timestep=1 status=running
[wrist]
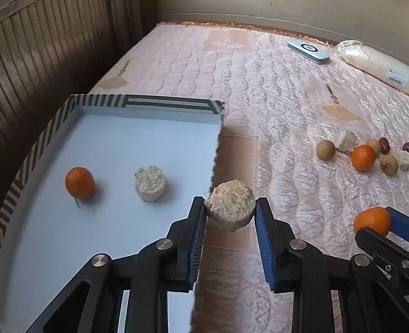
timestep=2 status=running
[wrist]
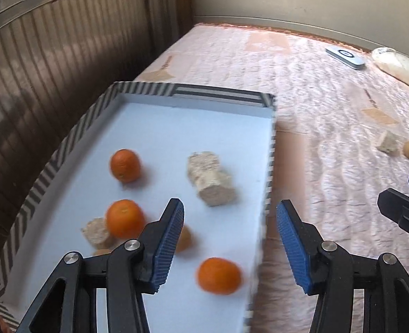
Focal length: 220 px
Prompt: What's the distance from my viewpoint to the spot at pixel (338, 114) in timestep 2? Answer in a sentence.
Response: The depth is 25.8 centimetres.

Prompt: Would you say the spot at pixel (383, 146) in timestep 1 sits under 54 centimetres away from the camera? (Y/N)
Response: Y

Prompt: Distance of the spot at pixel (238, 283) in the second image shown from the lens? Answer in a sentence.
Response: Its depth is about 12.9 centimetres.

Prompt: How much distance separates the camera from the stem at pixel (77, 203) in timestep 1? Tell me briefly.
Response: Roughly 20.2 centimetres.

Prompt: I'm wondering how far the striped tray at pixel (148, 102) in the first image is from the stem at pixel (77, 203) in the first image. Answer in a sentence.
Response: My estimate is 14.5 centimetres.

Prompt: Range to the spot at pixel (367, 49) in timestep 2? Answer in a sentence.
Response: I'd estimate 44.2 centimetres.

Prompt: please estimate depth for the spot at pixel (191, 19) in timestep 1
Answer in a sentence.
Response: The depth is 65.1 centimetres.

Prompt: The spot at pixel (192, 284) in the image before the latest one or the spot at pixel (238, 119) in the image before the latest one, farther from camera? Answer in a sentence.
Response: I'd go with the spot at pixel (238, 119) in the image before the latest one.

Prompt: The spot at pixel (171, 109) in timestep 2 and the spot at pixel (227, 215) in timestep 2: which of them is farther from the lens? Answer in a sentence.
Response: My answer is the spot at pixel (171, 109) in timestep 2.

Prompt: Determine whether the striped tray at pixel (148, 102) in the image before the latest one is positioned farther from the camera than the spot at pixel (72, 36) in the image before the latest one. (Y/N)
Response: N

